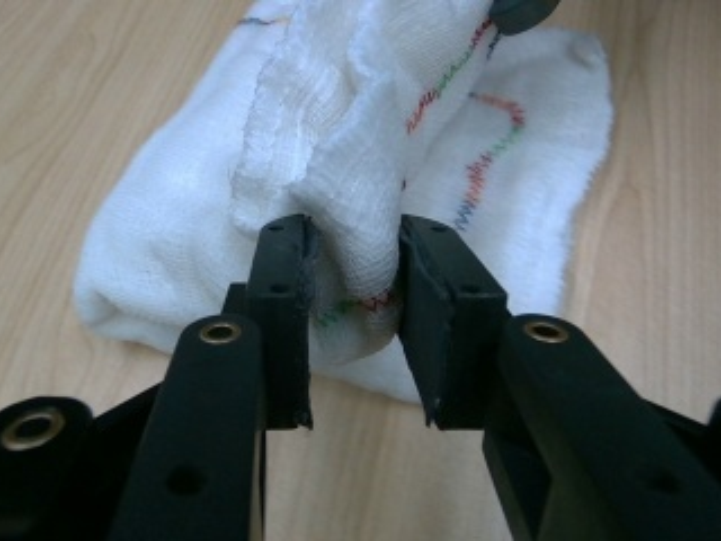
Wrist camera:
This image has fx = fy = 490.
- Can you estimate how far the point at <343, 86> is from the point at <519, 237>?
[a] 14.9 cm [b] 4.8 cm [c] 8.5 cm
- c
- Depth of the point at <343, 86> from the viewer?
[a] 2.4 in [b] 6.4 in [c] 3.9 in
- c
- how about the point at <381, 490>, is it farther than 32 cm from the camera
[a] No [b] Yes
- a
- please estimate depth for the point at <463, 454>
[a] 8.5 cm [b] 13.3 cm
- b
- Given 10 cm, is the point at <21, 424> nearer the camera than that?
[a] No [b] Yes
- b
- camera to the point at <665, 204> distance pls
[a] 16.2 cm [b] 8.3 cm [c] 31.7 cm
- a
